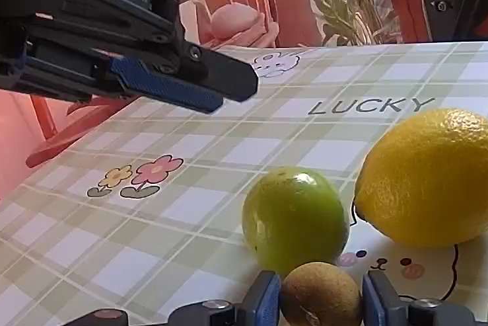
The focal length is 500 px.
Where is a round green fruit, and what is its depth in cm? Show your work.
Position in the image: (293, 218)
Edges: (243, 233), (342, 204)
Size in pixels = √((342 - 243)² + (233 - 204)²) = 103 px
Real size ≈ 4.2 cm
Distance from the camera = focal length · real size / size in pixels = 500 · 4.2 / 103 = 20.4 cm
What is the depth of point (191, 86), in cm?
17.6
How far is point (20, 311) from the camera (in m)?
0.241
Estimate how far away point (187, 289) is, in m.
0.225
